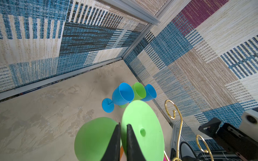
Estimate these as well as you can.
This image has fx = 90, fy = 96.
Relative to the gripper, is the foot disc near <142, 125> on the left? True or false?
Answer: False
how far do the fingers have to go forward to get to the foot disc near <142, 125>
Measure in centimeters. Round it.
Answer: 2
